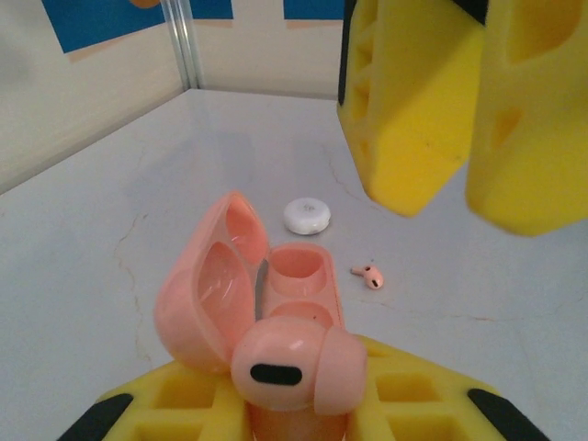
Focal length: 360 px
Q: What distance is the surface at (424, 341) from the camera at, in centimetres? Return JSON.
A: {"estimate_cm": 27.0}
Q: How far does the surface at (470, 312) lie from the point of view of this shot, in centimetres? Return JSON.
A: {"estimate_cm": 28.7}
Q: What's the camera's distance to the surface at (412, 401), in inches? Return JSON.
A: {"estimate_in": 2.7}
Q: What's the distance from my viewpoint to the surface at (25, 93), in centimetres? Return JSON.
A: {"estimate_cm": 51.2}
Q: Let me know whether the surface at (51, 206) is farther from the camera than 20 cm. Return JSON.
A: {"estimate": true}
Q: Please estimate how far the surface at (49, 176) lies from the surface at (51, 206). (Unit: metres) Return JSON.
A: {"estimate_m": 0.086}
